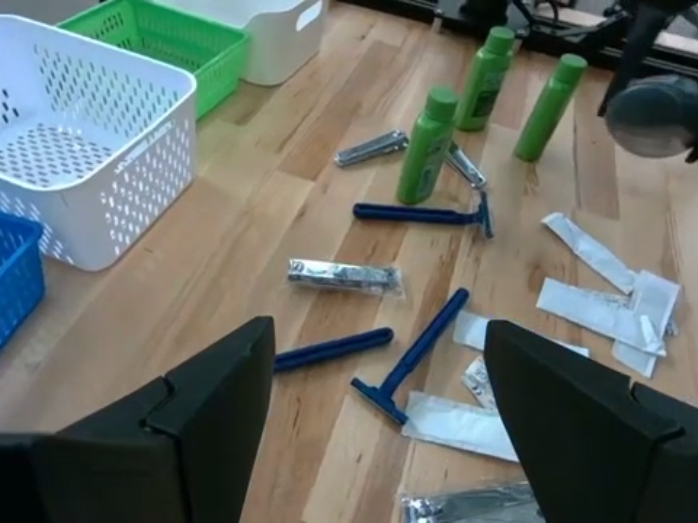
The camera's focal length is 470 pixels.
The small green bottle at x=492, y=57 sits on which side of the fingers, left or right?
Answer: That's right.
If we only count the gripper's forward direction, how far is the small green bottle at x=492, y=57 from the fingertips (centimeters)?
Answer: 37.6 centimeters or so.
